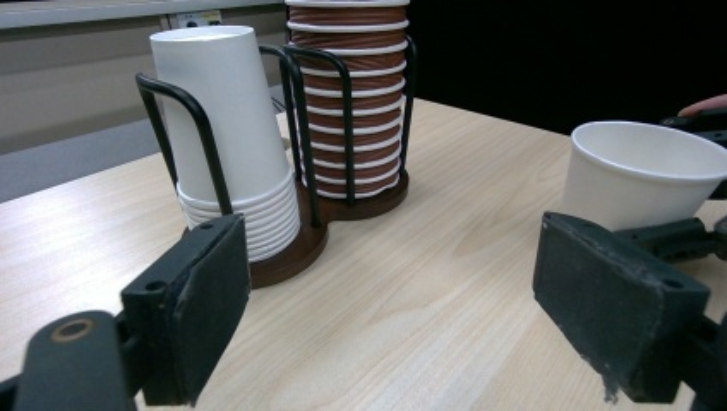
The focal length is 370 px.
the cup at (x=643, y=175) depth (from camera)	0.177 meters
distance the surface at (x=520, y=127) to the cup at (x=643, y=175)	0.299 meters
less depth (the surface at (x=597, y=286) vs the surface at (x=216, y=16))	The surface at (x=597, y=286)
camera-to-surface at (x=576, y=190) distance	0.210 meters
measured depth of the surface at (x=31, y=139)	1.230 meters
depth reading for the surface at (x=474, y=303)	0.229 meters
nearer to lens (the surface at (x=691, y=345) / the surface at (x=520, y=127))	The surface at (x=691, y=345)
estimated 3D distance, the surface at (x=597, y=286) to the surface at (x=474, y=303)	0.163 meters
